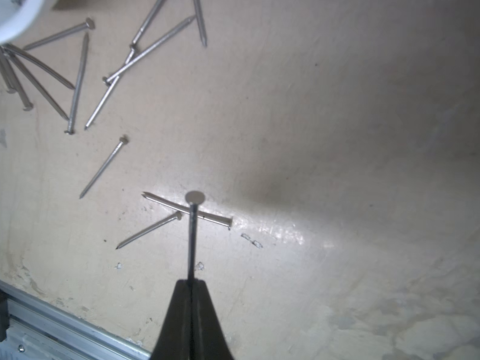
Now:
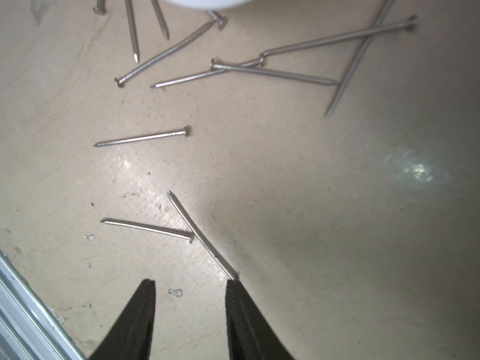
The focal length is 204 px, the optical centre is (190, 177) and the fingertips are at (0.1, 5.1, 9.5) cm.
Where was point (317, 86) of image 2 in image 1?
[184, 30]
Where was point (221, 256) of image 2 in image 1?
[210, 214]
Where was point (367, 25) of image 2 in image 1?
out of view
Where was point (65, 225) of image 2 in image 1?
[99, 269]
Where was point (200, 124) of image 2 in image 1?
[130, 127]
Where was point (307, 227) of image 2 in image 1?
[254, 141]
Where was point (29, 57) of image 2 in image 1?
[14, 171]
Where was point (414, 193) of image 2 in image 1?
[315, 43]
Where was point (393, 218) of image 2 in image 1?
[316, 76]
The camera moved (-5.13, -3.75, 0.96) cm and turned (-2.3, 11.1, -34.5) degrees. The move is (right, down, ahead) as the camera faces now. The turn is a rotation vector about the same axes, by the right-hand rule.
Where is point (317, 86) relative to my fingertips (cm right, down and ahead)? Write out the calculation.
Same point in image 1: (184, 30)
Lens distortion: small
Without the rotation = (184, 30) rotated by (2.3, -11.1, 34.5) degrees = (234, 32)
Disparity in x = 234 - 317 = -83 px
Pixels from centre = 234 - 190 = 44 px
Depth = (focal length × move right - pixels from centre × move ahead) / disparity = (204 × (-5.13) - 44 × 0.96) / (-83) = (-1046.52 - 42.24) / (-83) = -1088.76 / (-83) = 13.1 cm
Right of the camera ≈ 8.2 cm
Down from the camera ≈ -5.5 cm
From the fingertips = (right, down, depth) - fingertips = (8.2, -5.5, 13.1) - (0.1, 5.1, 9.5) = (8.1, -10.6, 3.6) cm
If I closed now, would that point be between the fingertips? no
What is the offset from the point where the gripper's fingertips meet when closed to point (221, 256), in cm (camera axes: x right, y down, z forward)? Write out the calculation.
Same point in image 1: (210, 214)
Lens distortion: small
Without the rotation = (210, 214) rotated by (2.3, -11.1, 34.5) degrees = (150, 200)
Disparity in x = 150 - 221 = -71 px
Pixels from centre = 150 - 190 = -40 px
Depth = (focal length × move right - pixels from centre × move ahead) / disparity = (204 × (-5.13) - (-40) × 0.96) / (-71) = (-1046.52 - (-38.4)) / (-71) = -1008.12 / (-71) = 14.2 cm
Right of the camera ≈ 2.2 cm
Down from the camera ≈ 5.1 cm
From the fingertips = (right, down, depth) - fingertips = (2.2, 5.1, 14.2) - (0.1, 5.1, 9.5) = (2.1, 0.0, 4.7) cm
If I closed now, would that point be between the fingertips? no
